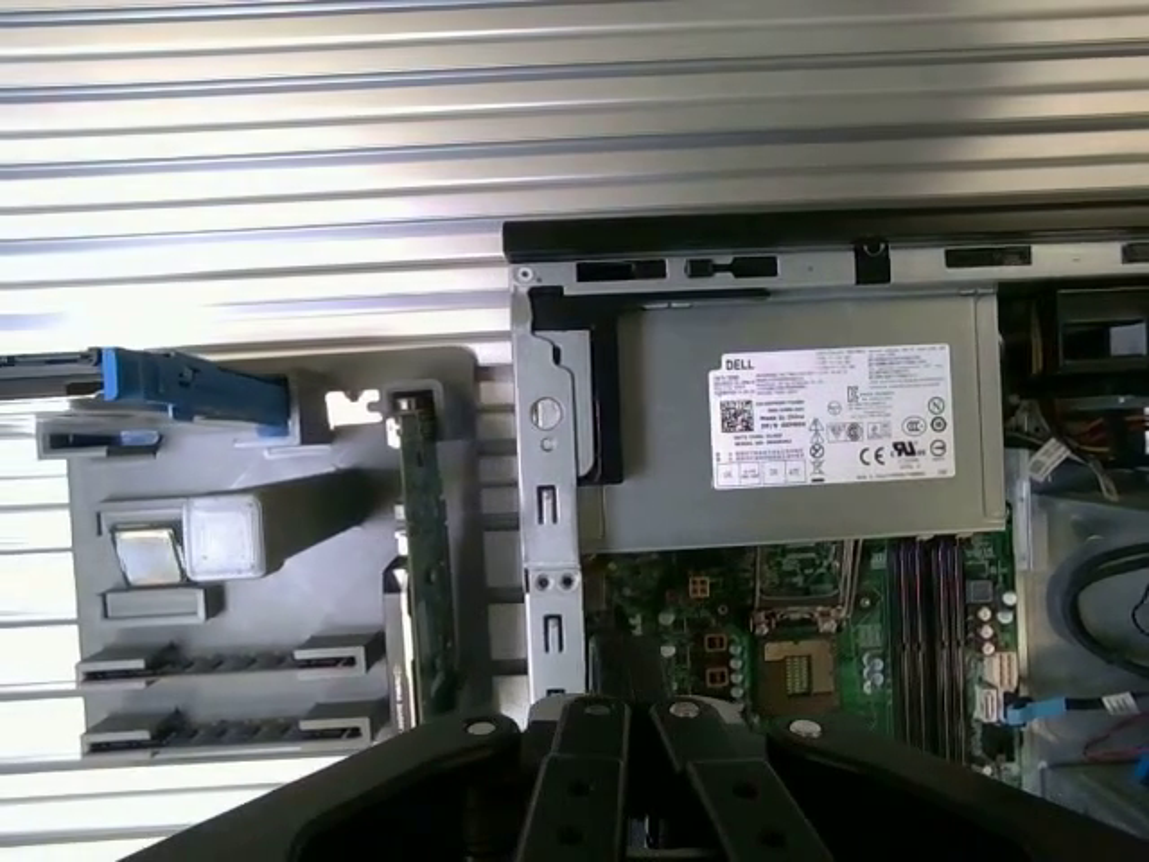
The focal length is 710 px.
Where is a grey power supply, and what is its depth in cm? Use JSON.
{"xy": [808, 422], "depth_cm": 22.5}
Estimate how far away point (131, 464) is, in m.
0.368
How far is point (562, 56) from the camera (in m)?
0.375
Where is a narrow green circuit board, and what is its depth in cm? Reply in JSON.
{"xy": [426, 541], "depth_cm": 32.1}
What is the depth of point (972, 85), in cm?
37.4
